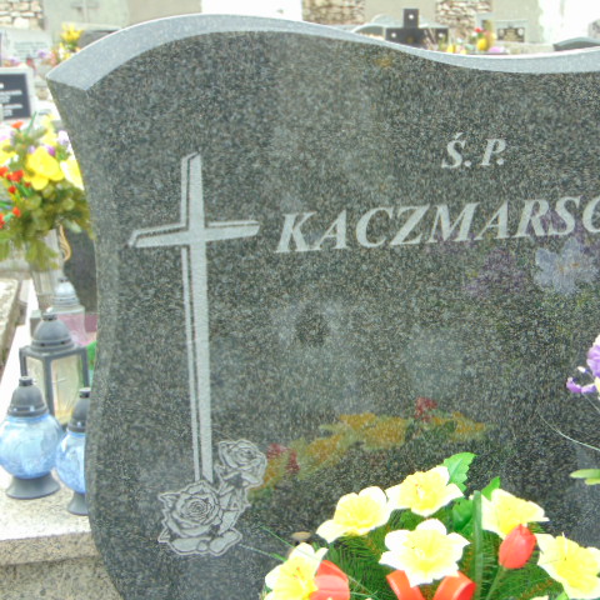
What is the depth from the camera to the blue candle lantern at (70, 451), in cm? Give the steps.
Edges: (82, 388), (80, 515)
Physical span across the view: about 21.1 cm
Apparent span = sqrt((82 - 80)^2 + (515 - 388)^2) = 127 px
Focal length: about 1390 px
Distance from the camera = focal length * physical span / apparent span = 1390 * 21.1 / 127 = 230.9 cm
